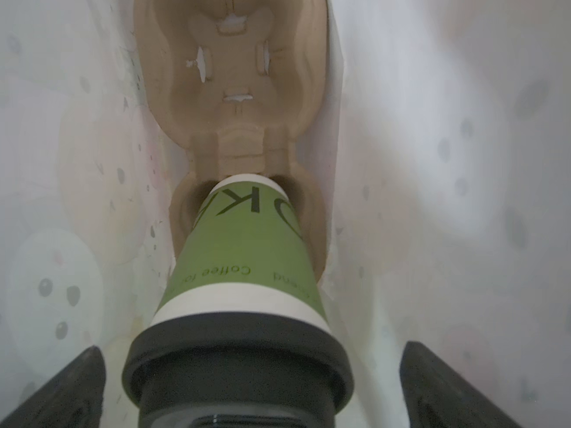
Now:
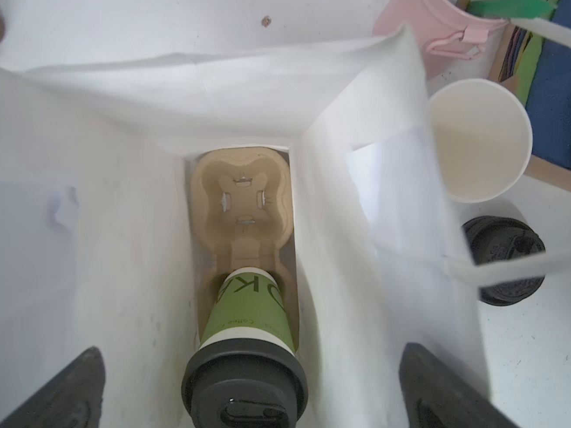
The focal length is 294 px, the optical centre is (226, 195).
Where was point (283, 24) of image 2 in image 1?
out of view
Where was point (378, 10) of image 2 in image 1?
out of view
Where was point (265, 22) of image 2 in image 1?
out of view
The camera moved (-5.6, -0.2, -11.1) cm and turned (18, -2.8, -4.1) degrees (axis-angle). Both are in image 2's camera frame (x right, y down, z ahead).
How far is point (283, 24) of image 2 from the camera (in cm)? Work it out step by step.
In image 1: out of view, so can't triangulate
Depth by eye ≈ 34.1 cm
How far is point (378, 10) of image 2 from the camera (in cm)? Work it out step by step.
In image 1: out of view, so can't triangulate
Depth by eye ≈ 33.6 cm
